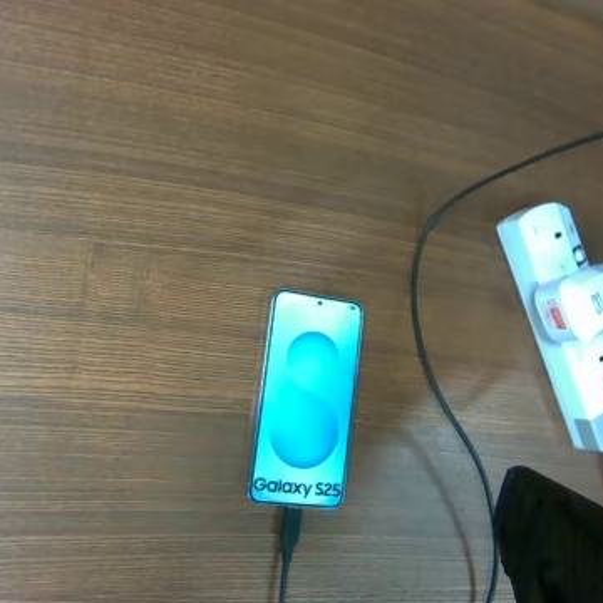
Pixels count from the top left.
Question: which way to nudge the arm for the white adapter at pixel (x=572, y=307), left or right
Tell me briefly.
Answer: My answer: right.

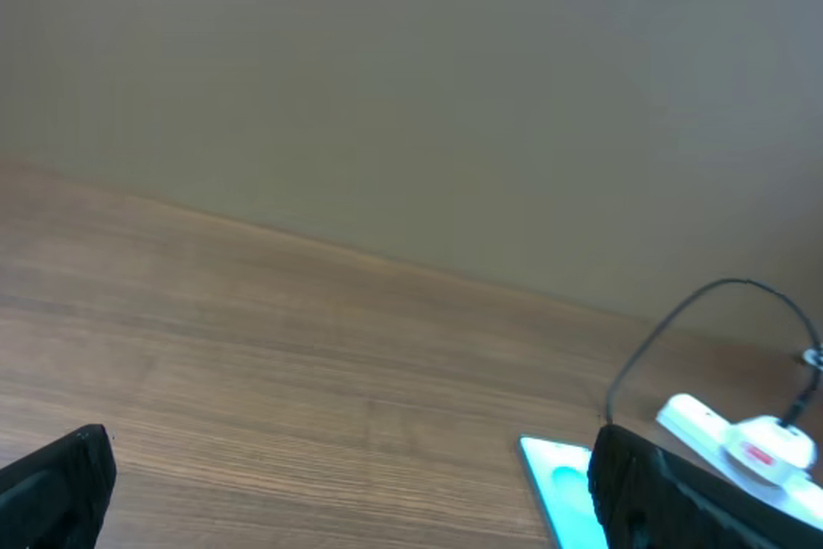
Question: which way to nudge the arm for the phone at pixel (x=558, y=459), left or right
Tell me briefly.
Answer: My answer: right.

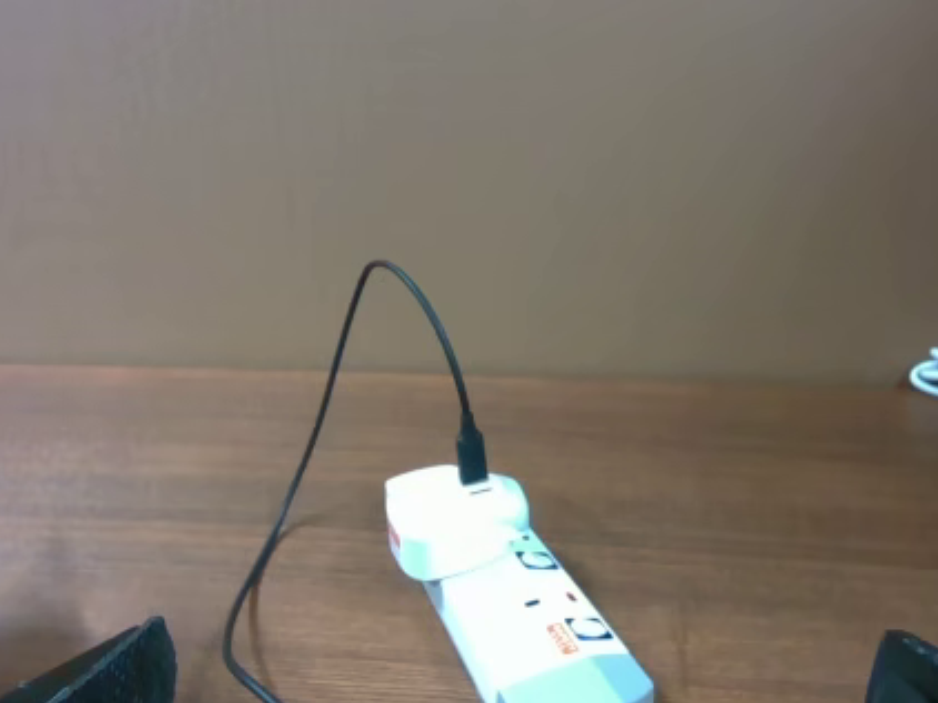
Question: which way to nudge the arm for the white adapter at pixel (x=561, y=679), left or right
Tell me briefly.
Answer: My answer: right.

